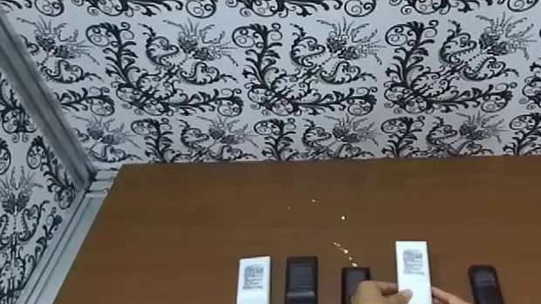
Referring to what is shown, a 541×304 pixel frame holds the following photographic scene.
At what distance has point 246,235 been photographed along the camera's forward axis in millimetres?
812

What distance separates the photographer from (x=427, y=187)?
32.52 inches

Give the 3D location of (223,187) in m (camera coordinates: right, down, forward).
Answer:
(-0.089, 0.069, 0.917)

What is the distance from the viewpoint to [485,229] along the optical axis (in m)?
0.750

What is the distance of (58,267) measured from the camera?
85.7cm

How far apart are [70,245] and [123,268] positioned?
141 millimetres

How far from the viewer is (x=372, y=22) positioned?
670 mm

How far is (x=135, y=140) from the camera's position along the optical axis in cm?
94.4

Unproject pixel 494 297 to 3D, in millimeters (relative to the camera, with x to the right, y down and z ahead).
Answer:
(331, 217, 633)

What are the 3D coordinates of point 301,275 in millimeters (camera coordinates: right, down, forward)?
(51, 194, 718)

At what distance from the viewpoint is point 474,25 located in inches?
25.63

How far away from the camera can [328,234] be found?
0.787 m

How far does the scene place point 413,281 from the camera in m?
0.657
